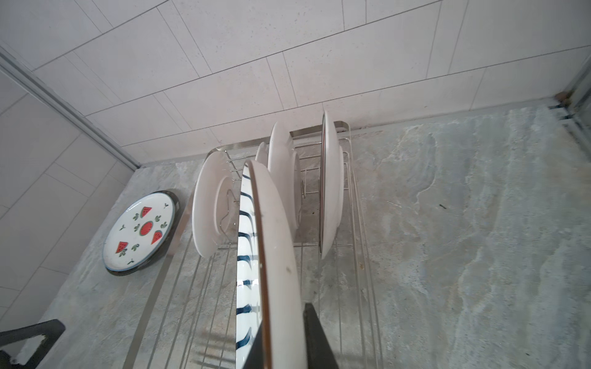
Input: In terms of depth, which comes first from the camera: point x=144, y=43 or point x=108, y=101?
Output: Point x=144, y=43.
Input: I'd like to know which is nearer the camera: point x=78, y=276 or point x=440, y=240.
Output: Point x=440, y=240.
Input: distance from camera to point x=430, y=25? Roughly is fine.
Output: 36 cm.
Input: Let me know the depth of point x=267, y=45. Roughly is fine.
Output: 42 cm.
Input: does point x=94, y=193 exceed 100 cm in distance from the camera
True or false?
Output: False.
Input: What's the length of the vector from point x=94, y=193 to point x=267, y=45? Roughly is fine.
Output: 71 cm.
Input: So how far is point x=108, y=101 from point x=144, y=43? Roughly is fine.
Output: 25 cm.
